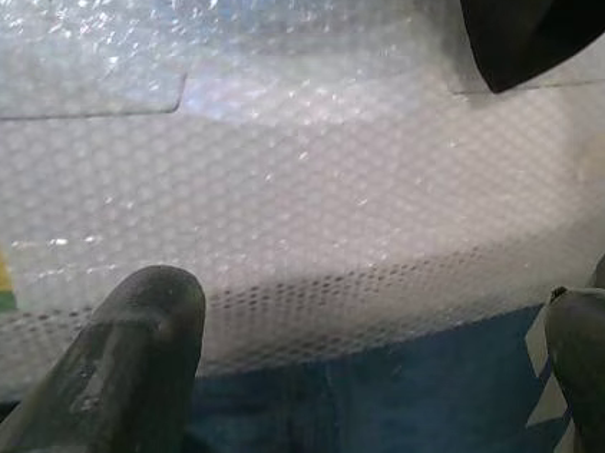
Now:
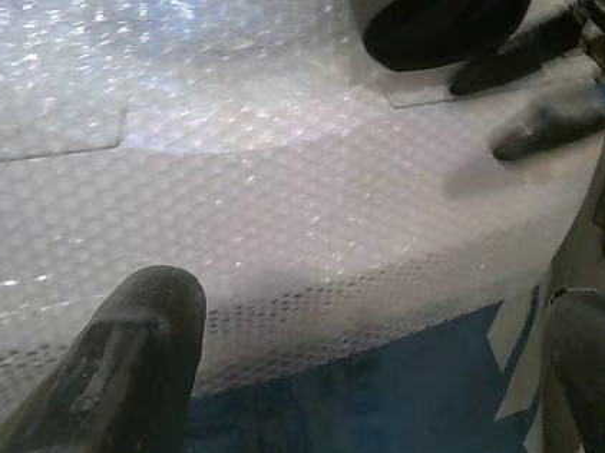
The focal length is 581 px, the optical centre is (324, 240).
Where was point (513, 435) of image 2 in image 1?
[544, 442]
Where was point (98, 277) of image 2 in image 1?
[145, 243]
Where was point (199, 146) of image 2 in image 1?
[256, 118]
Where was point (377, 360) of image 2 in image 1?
[412, 353]
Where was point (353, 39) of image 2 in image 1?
[416, 19]
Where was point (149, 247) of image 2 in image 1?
[198, 217]
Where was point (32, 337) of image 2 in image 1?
[76, 298]
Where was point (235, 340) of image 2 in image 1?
[274, 319]
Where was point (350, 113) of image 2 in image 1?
[408, 96]
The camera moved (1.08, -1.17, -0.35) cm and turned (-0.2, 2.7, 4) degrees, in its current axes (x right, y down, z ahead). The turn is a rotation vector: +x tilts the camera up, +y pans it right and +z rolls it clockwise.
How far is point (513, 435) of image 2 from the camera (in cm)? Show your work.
Match in image 1: (544, 442)
Lens distortion: small
Corrected for the turn = (544, 442) rotated by (0.2, -2.7, -4) degrees = (526, 422)
Disparity in x = 526 - 513 = 13 px
Pixels from centre = 526 - 324 = 202 px
Depth = (focal length × move right - pixels from centre × move ahead) / disparity = (581 × 1.08 - 202 × (-0.35)) / 13 = (627.48 - (-70.7)) / 13 = 698.18 / 13 = 53.7 cm
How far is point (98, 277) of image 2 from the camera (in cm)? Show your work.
Match in image 1: (145, 243)
Lens distortion: small
Corrected for the turn = (145, 243) rotated by (0.2, -2.7, -4) degrees = (115, 255)
Disparity in y = 255 - 277 = -22 px
Pixels from centre = 255 - 240 = 15 px
Depth = (focal length × move down - pixels from centre × move ahead) / disparity = (581 × (-1.17) - 15 × (-0.35)) / (-22) = (-679.77 - (-5.25)) / (-22) = -674.52 / (-22) = 30.7 cm
